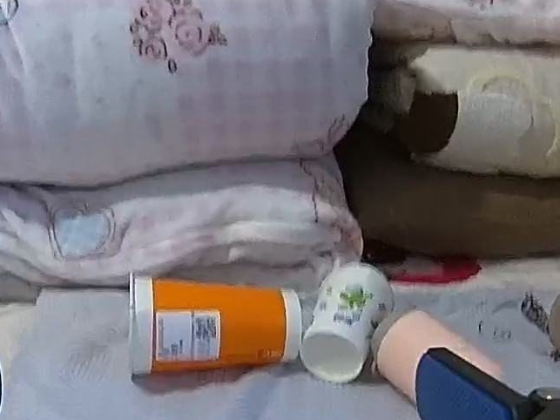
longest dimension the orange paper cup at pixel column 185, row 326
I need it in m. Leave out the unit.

0.139

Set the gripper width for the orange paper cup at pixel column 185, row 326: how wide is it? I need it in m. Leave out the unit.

0.067

